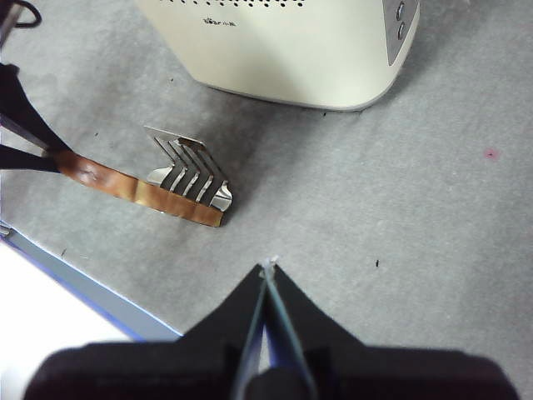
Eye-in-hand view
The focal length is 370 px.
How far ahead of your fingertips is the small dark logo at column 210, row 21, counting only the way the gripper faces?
230 millimeters
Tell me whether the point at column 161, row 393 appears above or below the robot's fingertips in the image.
Below
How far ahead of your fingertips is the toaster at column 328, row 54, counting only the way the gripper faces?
204 millimeters
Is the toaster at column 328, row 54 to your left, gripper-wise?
No
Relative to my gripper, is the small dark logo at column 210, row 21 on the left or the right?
Left
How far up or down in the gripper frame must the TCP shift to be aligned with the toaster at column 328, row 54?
Up 71 millimeters
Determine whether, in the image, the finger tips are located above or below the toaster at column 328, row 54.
Below
